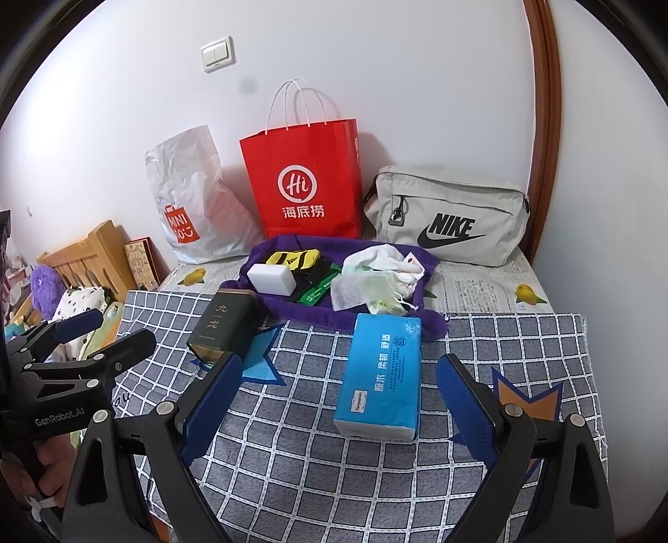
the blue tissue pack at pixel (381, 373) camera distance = 0.274 m
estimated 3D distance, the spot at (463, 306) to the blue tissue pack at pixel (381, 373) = 0.230 m
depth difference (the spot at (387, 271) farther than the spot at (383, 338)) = 0.130 m
